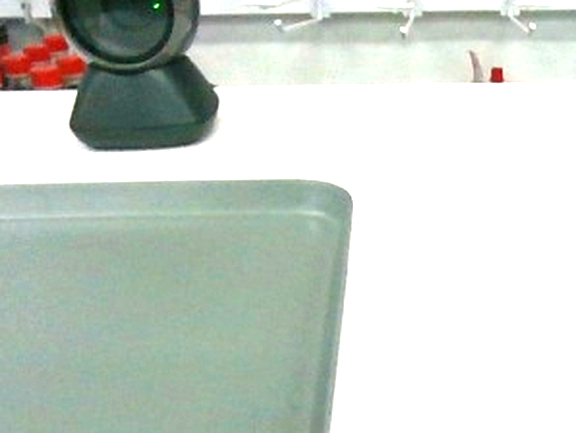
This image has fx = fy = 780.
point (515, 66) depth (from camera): 46 inches
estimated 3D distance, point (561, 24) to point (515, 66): 4 inches
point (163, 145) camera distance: 23 inches
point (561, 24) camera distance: 45 inches
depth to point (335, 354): 11 inches
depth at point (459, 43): 46 inches
